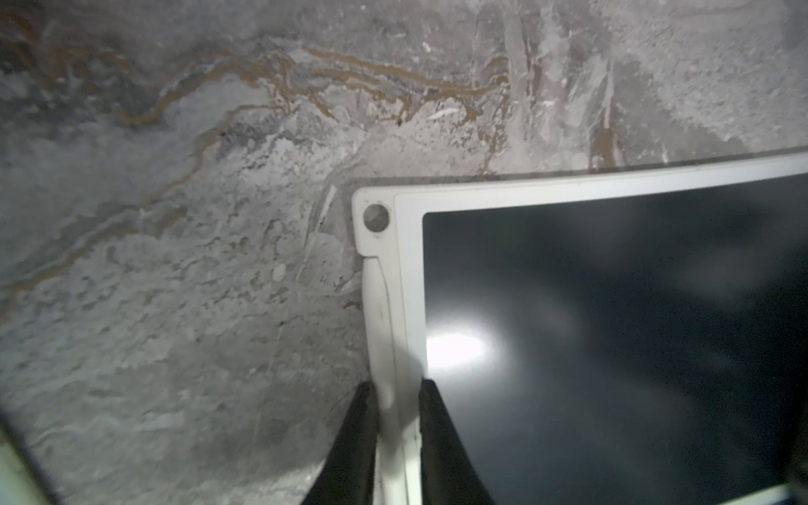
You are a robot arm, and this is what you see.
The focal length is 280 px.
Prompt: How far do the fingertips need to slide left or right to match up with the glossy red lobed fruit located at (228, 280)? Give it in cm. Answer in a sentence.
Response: This image doesn't seem to have a glossy red lobed fruit in it.

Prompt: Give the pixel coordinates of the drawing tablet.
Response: (612, 305)

